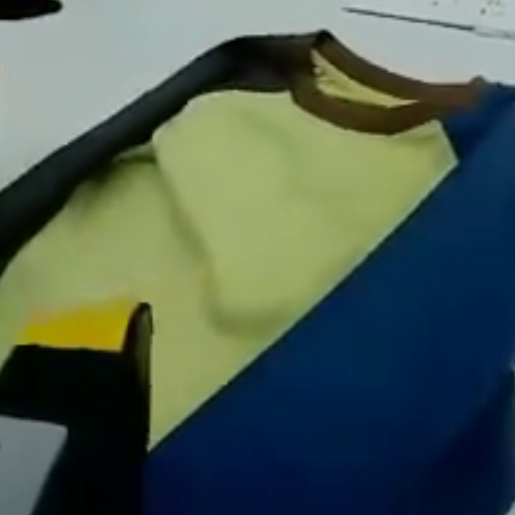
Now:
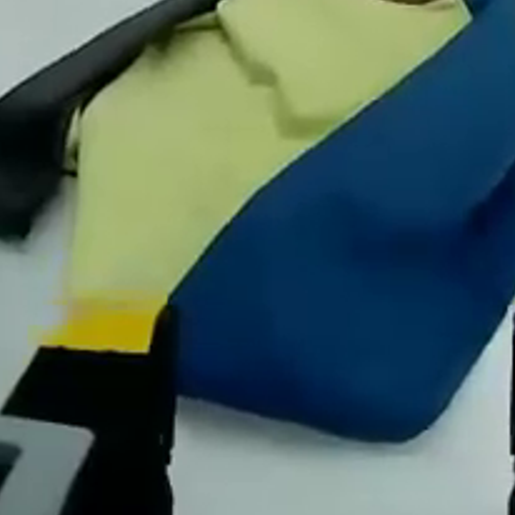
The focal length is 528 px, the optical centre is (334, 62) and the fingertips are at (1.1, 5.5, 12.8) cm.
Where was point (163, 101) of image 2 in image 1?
[90, 260]
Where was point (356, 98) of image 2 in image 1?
[301, 285]
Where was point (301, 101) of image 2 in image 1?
[235, 288]
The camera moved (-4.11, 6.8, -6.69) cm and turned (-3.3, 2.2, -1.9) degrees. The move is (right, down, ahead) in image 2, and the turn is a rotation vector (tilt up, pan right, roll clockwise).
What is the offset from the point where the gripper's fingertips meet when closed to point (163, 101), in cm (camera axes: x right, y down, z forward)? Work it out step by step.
Same point in image 1: (90, 260)
Lens distortion: too large to triangulate
Estimated depth ≈ 32.7 cm
Right of the camera ≈ -11.0 cm
Down from the camera ≈ 2.5 cm
From the fingertips = (right, down, depth) − fingertips = (-11.0, 2.5, 32.7) − (1.1, 5.5, 12.8) = (-12.1, -3.0, 19.9) cm
Between the fingers? no
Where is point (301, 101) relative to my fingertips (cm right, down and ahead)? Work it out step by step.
Same point in image 1: (235, 288)
Lens distortion: too large to triangulate
Estimated depth ≈ 30.4 cm
Right of the camera = (x − centre x) × depth / focal length = (301 − 334) × 30.4 / 528 = -1.9 cm
Down from the camera = (y − centre y) × depth / focal length = (101 − 62) × 30.4 / 528 = 2.2 cm
From the fingertips = (right, down, depth) − fingertips = (-1.9, 2.2, 30.4) − (1.1, 5.5, 12.8) = (-3.0, -3.3, 17.6) cm
Between the fingers? no
